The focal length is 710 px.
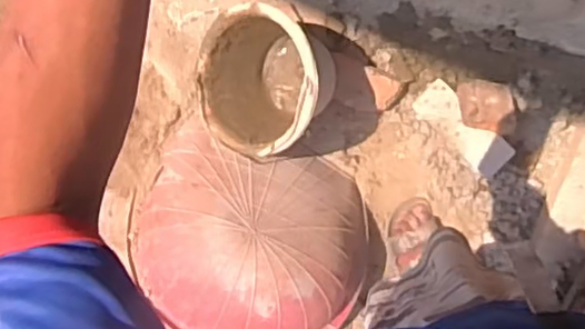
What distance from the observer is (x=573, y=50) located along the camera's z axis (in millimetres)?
1179

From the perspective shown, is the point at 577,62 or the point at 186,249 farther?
the point at 577,62

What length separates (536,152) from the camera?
4.444ft

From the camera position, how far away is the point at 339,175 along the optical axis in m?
1.289

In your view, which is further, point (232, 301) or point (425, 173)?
point (425, 173)

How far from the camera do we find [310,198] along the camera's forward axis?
3.978ft

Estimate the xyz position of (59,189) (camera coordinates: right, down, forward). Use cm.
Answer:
(-11.6, 1.3, 34.7)

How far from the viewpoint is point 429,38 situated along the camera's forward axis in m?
1.338

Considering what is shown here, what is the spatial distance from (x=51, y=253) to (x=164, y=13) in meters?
1.115

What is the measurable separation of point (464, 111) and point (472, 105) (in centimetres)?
1.9

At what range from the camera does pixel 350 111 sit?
1.348 m

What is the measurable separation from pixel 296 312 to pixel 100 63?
829mm

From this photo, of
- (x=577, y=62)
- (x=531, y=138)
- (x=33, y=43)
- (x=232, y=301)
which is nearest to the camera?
(x=33, y=43)

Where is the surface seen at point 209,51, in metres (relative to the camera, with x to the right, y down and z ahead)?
(-0.145, -0.197, 1.223)

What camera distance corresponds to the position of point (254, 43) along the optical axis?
4.301 ft

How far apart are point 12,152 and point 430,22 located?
1083mm

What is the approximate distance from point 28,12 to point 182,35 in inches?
41.54

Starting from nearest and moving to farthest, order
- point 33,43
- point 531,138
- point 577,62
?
point 33,43
point 577,62
point 531,138

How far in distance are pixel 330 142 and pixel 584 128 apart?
0.448 metres

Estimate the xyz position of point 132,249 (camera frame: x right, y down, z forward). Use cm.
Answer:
(-27.3, 14.5, 119.2)

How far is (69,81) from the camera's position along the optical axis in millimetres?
331

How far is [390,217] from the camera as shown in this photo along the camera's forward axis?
135.0 centimetres
